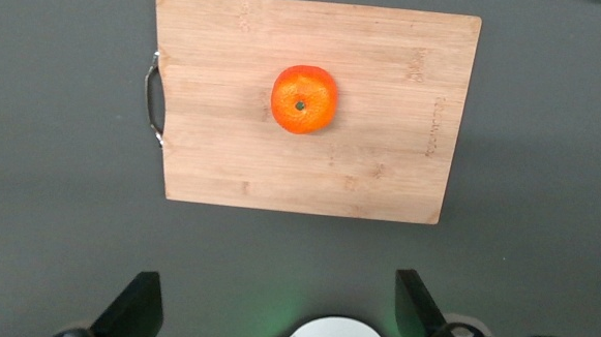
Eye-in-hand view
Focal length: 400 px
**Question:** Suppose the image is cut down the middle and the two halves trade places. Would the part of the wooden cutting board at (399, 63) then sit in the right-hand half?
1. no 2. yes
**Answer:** 1. no

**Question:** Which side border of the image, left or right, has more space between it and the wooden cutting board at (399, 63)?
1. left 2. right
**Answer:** 1. left

